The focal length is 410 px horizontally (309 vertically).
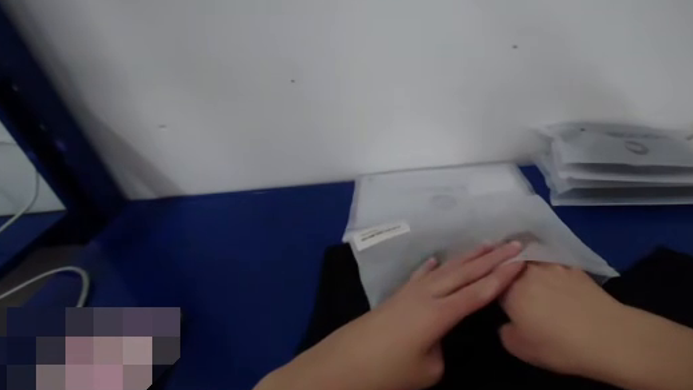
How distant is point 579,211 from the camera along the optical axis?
0.389 m

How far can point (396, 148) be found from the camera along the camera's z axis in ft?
1.653

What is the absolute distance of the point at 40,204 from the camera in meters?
0.565

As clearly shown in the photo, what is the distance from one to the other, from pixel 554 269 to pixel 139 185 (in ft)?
1.602

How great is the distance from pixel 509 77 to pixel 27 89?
0.501 metres

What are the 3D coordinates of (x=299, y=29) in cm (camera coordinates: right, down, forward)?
(-5.2, -21.8, 39.6)

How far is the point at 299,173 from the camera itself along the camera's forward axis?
543mm

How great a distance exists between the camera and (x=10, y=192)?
0.575 m

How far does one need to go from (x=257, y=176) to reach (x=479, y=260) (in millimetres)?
331

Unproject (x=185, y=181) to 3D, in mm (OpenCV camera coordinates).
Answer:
(-191, -28, 568)

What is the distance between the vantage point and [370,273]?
0.361m

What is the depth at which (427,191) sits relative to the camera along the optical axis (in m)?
0.479

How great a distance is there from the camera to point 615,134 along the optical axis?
42.0cm

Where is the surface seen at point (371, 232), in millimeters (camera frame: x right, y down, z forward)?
(25, 42, 401)

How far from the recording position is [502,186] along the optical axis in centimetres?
45.6
